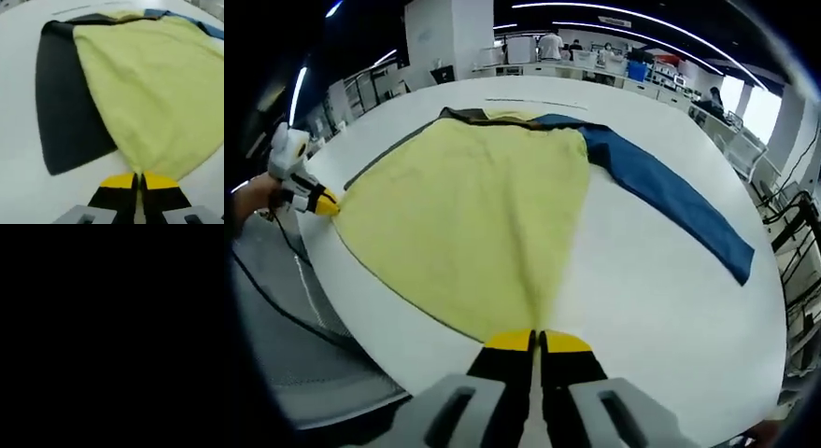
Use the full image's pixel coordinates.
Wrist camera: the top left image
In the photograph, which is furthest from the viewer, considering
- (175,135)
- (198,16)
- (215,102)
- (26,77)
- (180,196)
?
(198,16)

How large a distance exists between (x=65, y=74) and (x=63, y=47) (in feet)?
0.249

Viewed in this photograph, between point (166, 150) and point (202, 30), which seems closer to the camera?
point (166, 150)

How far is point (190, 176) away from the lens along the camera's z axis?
117mm

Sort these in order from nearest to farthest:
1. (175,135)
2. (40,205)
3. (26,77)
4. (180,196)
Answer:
(180,196) → (40,205) → (175,135) → (26,77)

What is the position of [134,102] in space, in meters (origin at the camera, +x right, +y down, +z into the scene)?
(0.026, -0.011, 0.162)

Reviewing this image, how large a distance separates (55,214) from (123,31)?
1.017 ft

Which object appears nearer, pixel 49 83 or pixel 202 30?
pixel 49 83

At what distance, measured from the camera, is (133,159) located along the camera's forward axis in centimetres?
12.9

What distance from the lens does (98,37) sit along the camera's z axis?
229 millimetres

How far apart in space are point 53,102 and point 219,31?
559 millimetres

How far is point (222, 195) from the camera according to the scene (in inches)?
3.94

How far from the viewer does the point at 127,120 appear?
0.486ft

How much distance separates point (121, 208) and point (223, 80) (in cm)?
26.0

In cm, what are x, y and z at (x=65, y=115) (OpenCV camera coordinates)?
(-5.2, 0.4, 15.5)

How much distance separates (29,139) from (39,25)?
0.357 m

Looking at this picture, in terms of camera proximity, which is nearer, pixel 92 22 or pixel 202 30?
pixel 92 22

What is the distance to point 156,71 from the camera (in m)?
0.192

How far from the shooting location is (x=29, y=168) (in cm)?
12.2

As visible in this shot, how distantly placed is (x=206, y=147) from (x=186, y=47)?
210 millimetres

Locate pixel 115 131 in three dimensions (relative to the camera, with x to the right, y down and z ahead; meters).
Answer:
(0.004, 0.020, 0.143)

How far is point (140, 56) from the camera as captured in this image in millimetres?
209

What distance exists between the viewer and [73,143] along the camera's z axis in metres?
0.138
